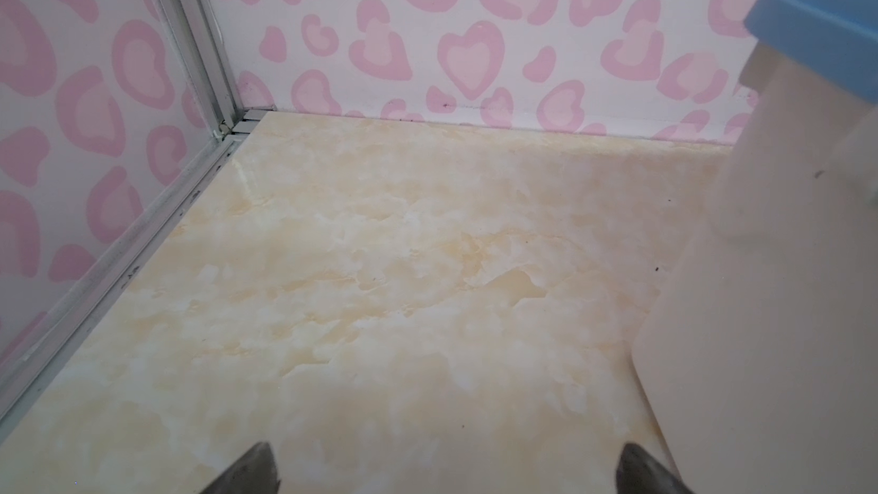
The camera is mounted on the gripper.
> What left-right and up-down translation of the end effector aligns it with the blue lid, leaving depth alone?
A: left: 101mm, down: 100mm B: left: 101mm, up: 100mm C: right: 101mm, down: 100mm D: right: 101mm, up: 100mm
D
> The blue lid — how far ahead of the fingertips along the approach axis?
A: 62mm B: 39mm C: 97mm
B
